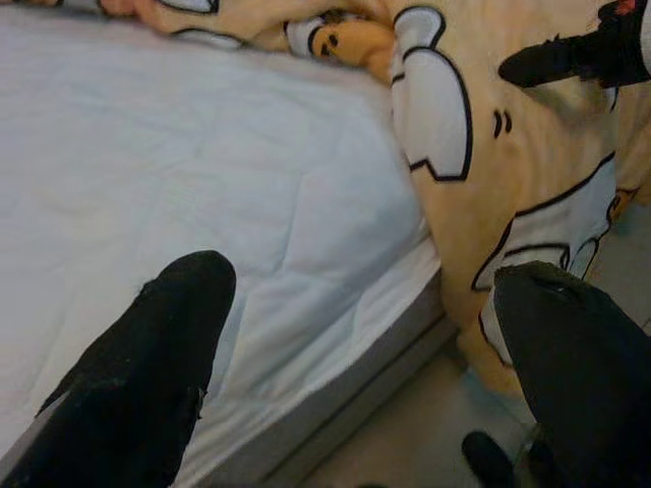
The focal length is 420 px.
point (x=520, y=257) camera range ... 36 centimeters
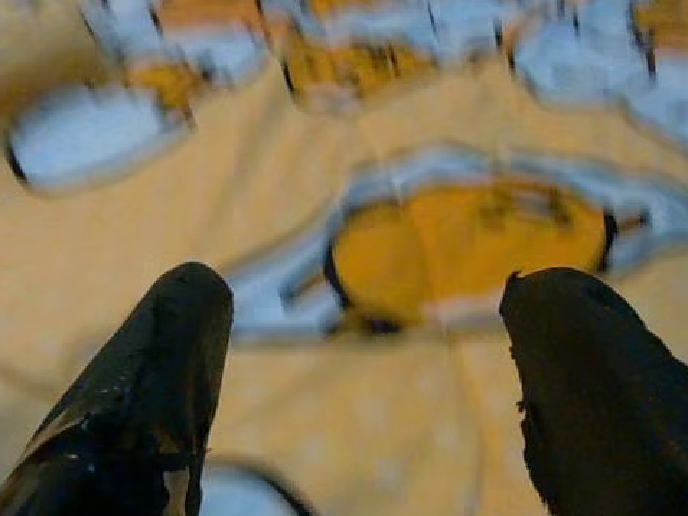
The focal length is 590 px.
point (x=424, y=127) camera range ... 41 centimeters
